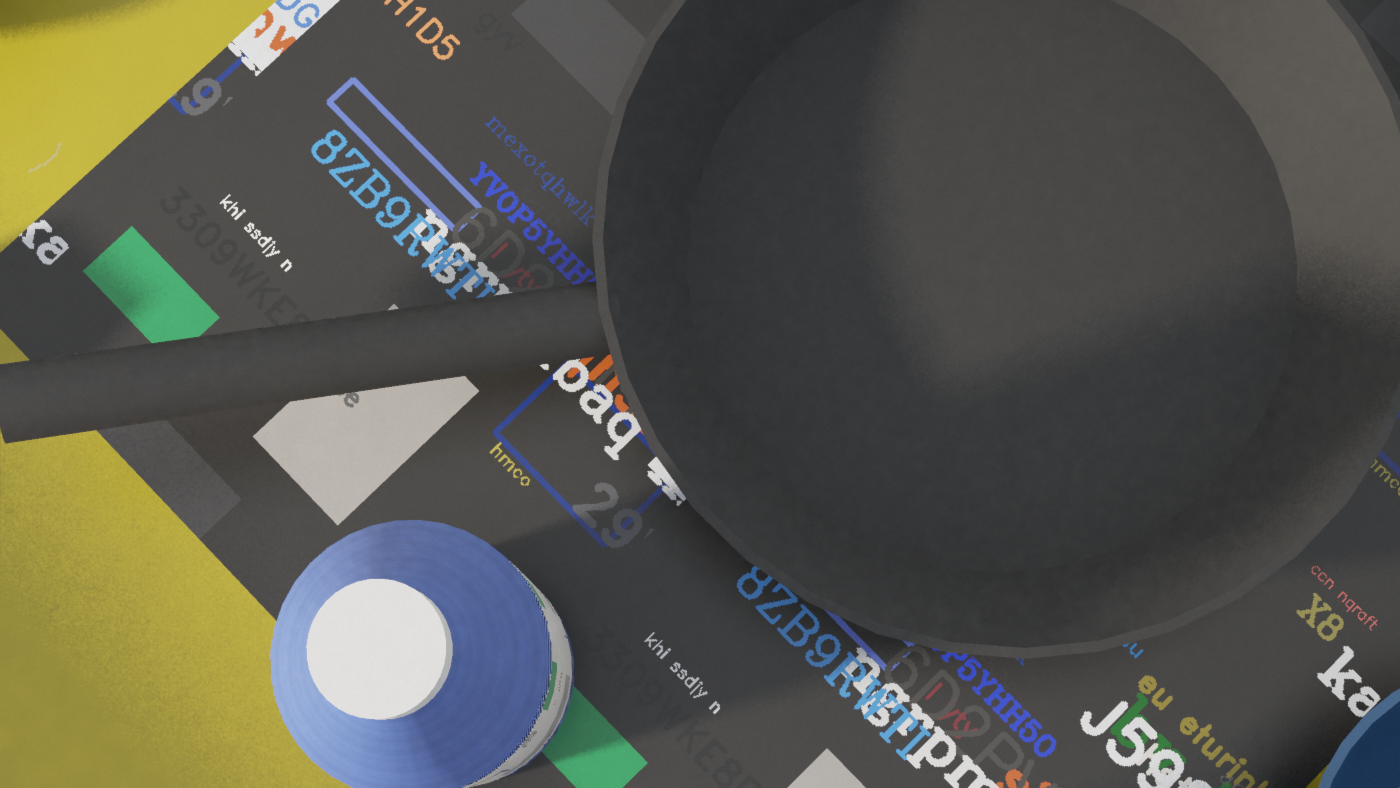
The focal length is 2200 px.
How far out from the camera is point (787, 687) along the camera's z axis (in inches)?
25.69

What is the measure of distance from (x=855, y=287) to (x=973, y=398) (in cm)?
4.9

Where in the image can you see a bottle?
(419, 660)

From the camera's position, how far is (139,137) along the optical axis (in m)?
0.677

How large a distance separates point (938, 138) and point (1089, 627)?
159mm

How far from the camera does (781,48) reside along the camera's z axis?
67.7 centimetres

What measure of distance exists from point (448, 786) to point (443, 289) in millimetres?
196

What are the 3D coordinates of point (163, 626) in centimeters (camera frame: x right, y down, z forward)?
(-16.0, 6.9, 65.5)

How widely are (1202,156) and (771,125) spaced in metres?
0.133

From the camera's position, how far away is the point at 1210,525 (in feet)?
2.110

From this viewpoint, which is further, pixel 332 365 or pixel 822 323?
pixel 822 323

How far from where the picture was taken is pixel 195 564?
0.657 m

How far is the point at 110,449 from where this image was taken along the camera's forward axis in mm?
663

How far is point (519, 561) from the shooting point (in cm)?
65.8

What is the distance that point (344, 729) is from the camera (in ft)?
1.646

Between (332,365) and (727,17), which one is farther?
(727,17)

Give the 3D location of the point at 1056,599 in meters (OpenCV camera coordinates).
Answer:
(0.103, 0.059, 0.635)
